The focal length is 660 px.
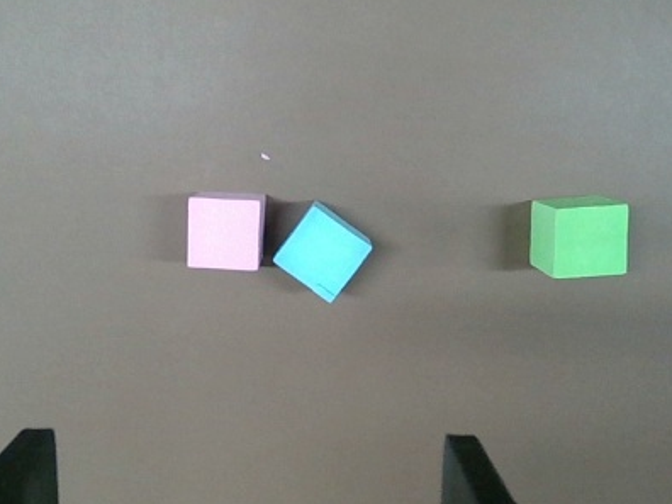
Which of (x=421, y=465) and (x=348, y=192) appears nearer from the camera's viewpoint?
(x=348, y=192)

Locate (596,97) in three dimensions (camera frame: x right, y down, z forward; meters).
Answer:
(0.230, -0.138, 0.592)

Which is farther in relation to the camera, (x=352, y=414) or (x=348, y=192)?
(x=352, y=414)

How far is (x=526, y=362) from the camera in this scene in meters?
0.637

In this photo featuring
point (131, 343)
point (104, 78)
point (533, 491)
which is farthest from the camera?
point (533, 491)

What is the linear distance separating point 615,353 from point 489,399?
12.4 cm

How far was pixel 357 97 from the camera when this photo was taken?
1.920 feet

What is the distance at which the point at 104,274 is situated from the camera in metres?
0.608

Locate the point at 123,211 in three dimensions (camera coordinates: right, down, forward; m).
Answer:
(-0.198, -0.038, 0.597)

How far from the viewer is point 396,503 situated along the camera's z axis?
2.166 feet

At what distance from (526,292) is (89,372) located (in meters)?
0.422

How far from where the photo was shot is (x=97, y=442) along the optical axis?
0.640 metres

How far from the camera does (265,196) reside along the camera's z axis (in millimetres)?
596

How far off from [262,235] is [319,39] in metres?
0.180

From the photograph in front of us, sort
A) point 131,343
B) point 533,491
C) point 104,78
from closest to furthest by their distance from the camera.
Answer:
point 104,78 < point 131,343 < point 533,491

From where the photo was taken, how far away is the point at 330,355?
630mm

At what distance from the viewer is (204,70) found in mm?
576

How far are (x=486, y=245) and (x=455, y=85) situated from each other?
0.484ft

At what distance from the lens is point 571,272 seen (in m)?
0.560

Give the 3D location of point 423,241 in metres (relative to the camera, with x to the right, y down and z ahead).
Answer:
(0.079, -0.010, 0.612)

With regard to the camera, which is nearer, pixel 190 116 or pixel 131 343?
pixel 190 116

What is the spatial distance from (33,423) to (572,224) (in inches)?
21.00

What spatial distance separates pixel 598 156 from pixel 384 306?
235mm
